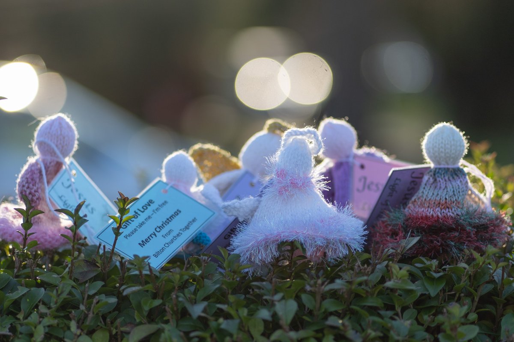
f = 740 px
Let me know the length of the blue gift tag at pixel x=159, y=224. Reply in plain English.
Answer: About 7.2 centimetres.
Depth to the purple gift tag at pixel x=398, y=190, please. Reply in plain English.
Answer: Roughly 53.9 centimetres from the viewpoint.
